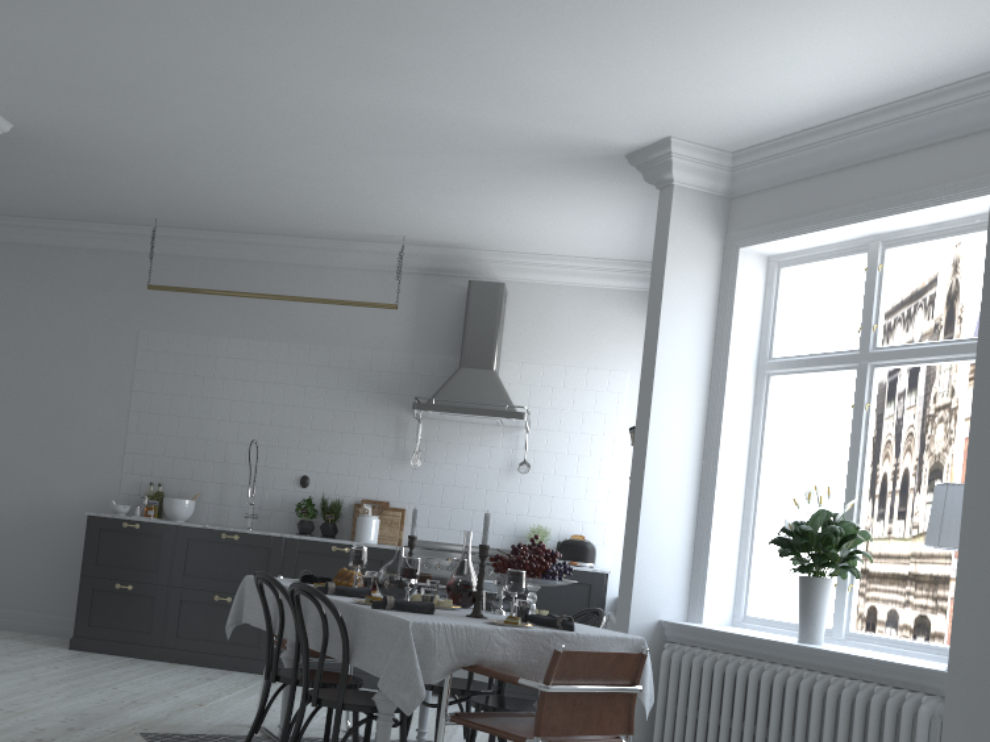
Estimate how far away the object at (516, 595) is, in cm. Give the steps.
Edges: (516, 568), (518, 622)
Real size ≈ 21.4 cm
Apparent size = √((518 - 516)² + (622 - 568)²) = 54 px
Focal length ≈ 1170 px
Depth = focal length · real size / apparent size = 1170 · 21.4 / 54 = 463.7 cm
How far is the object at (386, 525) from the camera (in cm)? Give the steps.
Edges: (351, 525), (405, 525)
Real size ≈ 41.4 cm
Apparent size = 405 - 351 = 54 px
Depth = focal length · real size / apparent size = 1170 · 41.4 / 54 = 897.0 cm
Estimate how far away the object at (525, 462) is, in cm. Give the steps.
Edges: (527, 430), (527, 474)
Real size ≈ 32.7 cm
Apparent size = 474 - 430 = 44 px
Depth = focal length · real size / apparent size = 1170 · 32.7 / 44 = 869.5 cm
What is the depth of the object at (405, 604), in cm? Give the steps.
Edges: (366, 600), (434, 607)
Real size ≈ 27.3 cm
Apparent size = √((434 - 366)² + (607 - 600)²) = 68 px
Depth = focal length · real size / apparent size = 1170 · 27.3 / 68 = 469.7 cm
